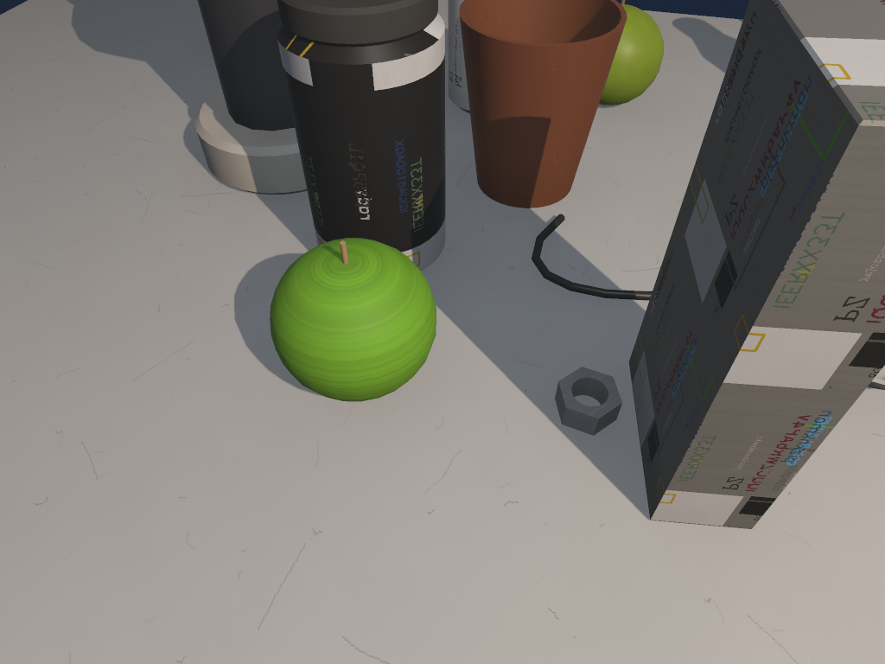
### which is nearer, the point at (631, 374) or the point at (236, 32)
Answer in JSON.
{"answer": "point at (631, 374)"}

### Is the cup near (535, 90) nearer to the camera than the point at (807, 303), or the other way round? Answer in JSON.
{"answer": "point at (807, 303)"}

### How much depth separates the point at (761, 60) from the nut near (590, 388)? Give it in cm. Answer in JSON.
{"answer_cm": 11.8}

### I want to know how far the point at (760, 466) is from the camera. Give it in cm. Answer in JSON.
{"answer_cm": 21.7}

